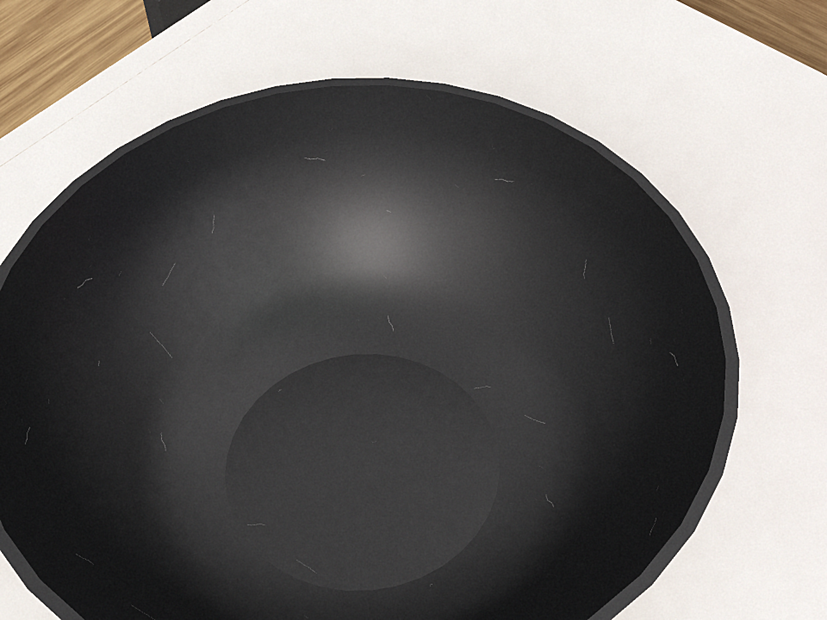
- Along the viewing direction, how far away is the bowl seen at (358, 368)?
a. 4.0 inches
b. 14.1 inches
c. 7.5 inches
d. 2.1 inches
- b. 14.1 inches
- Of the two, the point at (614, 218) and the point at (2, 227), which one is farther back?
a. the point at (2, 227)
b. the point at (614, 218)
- a. the point at (2, 227)
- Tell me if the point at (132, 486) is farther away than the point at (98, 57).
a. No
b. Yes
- a. No
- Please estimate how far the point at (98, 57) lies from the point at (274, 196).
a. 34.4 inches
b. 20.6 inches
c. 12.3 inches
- a. 34.4 inches
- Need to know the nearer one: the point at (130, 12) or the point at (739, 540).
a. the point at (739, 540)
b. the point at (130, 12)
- a. the point at (739, 540)
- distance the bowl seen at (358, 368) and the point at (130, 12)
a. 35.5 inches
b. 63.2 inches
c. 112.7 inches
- a. 35.5 inches
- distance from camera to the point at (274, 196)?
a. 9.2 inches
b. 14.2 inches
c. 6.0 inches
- b. 14.2 inches
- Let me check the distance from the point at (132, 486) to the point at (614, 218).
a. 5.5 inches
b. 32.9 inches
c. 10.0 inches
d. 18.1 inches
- a. 5.5 inches
